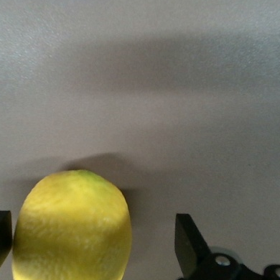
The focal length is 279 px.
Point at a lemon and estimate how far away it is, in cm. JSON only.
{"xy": [71, 232], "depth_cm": 12.3}
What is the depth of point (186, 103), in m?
0.165
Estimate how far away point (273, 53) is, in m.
0.159
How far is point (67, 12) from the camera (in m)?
0.154
